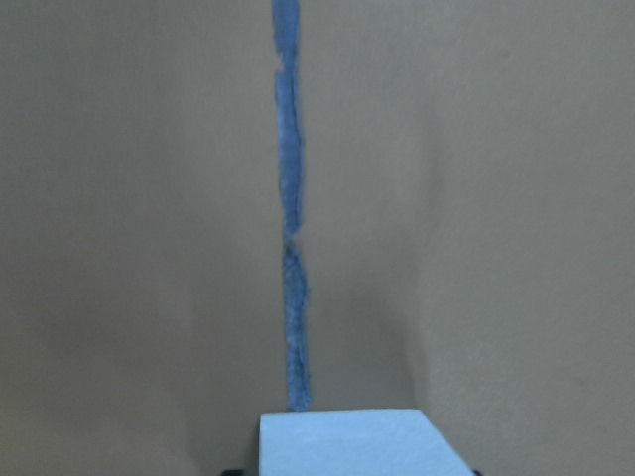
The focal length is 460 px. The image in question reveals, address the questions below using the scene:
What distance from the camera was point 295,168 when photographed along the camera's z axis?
0.169m

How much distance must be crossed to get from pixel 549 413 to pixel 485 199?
3.36 inches

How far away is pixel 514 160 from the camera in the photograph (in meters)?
0.173

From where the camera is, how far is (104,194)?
16.5cm

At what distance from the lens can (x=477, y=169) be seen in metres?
0.173

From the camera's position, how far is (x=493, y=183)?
17.3 cm

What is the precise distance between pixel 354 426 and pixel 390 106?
0.115 metres

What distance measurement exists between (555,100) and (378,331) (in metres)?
0.110

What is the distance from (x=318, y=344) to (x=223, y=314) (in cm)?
3.7

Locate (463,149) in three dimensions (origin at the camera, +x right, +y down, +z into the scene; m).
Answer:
(0.054, -0.034, 0.172)

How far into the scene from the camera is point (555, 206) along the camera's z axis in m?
0.175

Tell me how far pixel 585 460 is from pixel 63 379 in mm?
198

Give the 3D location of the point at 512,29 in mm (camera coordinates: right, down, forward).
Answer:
(73, -79, 172)

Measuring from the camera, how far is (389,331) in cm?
17.2

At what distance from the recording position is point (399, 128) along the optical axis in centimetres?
17.1

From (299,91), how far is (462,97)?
6.1 cm

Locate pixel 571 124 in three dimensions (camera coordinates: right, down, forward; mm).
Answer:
(96, -44, 174)

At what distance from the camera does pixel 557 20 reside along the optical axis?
0.568 ft
